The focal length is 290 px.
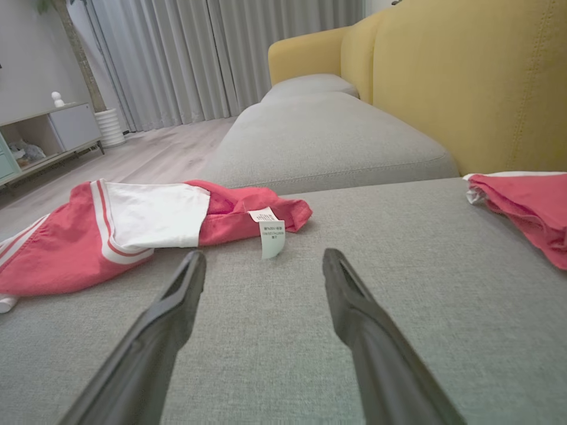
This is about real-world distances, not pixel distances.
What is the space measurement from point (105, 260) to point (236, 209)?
0.132 m

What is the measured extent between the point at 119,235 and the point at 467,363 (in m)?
0.290

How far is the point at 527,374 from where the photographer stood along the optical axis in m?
0.153

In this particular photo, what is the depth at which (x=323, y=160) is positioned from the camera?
606 mm

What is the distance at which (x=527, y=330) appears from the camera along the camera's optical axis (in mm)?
176

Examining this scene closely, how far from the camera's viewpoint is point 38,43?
8.238ft

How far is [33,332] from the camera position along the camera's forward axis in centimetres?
21.3

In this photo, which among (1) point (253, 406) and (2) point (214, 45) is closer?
(1) point (253, 406)

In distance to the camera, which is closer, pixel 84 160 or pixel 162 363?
pixel 162 363

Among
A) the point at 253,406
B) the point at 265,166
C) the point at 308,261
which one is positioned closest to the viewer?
the point at 253,406

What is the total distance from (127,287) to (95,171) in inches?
96.70

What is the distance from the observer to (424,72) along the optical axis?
812mm

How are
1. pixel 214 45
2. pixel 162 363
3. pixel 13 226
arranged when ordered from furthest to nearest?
1. pixel 214 45
2. pixel 13 226
3. pixel 162 363

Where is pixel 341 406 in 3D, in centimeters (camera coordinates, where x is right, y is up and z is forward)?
(3.1, -10.2, 14.7)

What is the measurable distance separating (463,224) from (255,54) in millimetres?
3567

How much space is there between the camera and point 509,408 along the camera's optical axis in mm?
139

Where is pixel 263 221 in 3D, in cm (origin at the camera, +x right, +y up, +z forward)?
(-1.8, -0.8, 25.8)

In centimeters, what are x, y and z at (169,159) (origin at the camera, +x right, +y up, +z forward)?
(-89.3, 41.8, 224.4)

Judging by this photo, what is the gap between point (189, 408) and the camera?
15.2 cm

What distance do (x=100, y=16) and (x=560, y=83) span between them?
167.13 inches

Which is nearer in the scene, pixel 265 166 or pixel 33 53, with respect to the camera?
pixel 265 166

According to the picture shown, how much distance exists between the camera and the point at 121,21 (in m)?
3.250

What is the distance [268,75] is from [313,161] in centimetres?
318.9
